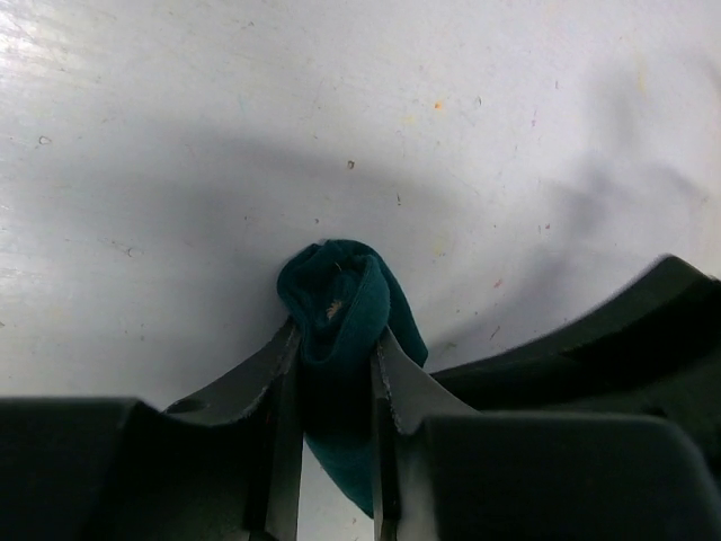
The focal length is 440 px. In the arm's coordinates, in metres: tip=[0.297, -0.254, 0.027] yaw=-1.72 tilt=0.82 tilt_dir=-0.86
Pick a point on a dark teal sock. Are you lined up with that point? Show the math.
Dark teal sock: pixel (339, 290)
Where the gripper would land if lowered straight down: (314, 308)
Offset right in the image ≈ -0.001 m
Offset up in the image ≈ 0.014 m
Image right, in the arm's axes = (cos(yaw), sin(yaw)) = (cos(-1.72), sin(-1.72)) = (-0.149, -0.989)
Image up, in the arm's axes = (-sin(yaw), cos(yaw)) = (0.989, -0.149)
Move = offset right × image right + offset up × image up = -0.001 × (-0.149, -0.989) + 0.014 × (0.989, -0.149) = (0.014, -0.001) m
New position = tip + move = (0.297, -0.254) + (0.014, -0.001) = (0.311, -0.255) m
Length of the move = √(0.014² + (-0.001)²) = 0.014 m
Lined up (within 0.02 m)? 0.014 < 0.02, so yes
